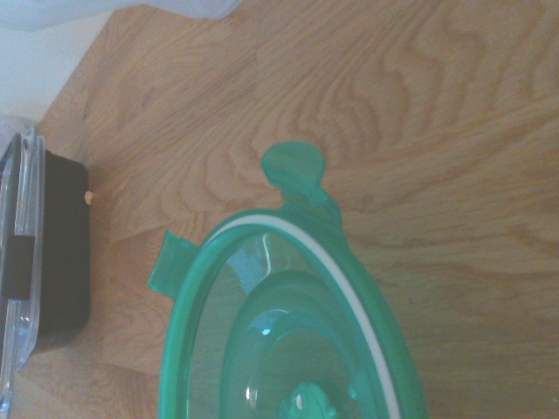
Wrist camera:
> How much more remote from the camera is the black-rimmed container at (x=44, y=261) than pixel (x=420, y=86) (centimetres)? Leave out the unit.
28.3
> Which has the larger distance to the camera, pixel (x=407, y=232) or pixel (x=90, y=83)?
pixel (x=90, y=83)
> Depth reading at pixel (x=489, y=260) (centimetres)? Leave out the unit.
17.5
> Say which is more distant from the camera: pixel (x=104, y=186) or pixel (x=267, y=104).
pixel (x=104, y=186)
> Estimate the distance that separates pixel (x=258, y=188) and the black-rimmed container at (x=44, y=261). Answer in centimetres. Leave out the unit.
28.7
> Find the distance between pixel (x=258, y=188) and the camera. Answer in centimetres. Leave out the unit.
29.5
